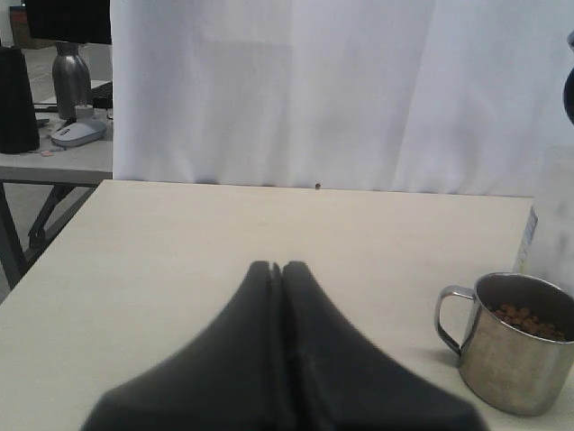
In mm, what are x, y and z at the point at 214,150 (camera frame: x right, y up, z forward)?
(-108, 98, 658)

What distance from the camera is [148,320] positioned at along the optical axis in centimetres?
41.4

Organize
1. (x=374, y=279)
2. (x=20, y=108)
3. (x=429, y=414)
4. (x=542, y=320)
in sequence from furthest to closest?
1. (x=20, y=108)
2. (x=374, y=279)
3. (x=542, y=320)
4. (x=429, y=414)

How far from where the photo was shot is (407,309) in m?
0.449

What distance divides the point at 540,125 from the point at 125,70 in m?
0.597

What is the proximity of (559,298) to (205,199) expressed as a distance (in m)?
0.442

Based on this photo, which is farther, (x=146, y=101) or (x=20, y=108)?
(x=20, y=108)

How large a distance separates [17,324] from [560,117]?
0.724 m

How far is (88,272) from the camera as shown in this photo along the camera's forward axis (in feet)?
1.552

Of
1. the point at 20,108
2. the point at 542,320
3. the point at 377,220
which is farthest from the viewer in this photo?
the point at 20,108

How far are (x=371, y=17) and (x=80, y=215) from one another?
459 mm

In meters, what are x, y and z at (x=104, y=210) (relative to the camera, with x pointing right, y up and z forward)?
(-0.242, 0.007, 0.593)

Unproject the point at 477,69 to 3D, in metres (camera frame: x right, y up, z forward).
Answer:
(0.263, 0.201, 0.612)

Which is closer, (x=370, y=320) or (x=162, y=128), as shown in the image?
(x=370, y=320)

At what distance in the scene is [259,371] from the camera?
6.5 centimetres

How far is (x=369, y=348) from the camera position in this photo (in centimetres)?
7.6

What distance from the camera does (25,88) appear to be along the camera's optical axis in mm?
747

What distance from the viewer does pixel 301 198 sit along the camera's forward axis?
65.7cm

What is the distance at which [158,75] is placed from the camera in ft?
1.976

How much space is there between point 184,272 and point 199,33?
1.037 ft

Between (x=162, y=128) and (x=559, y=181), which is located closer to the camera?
(x=559, y=181)

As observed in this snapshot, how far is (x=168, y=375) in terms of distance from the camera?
0.062 metres

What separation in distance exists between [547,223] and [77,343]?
0.417 metres
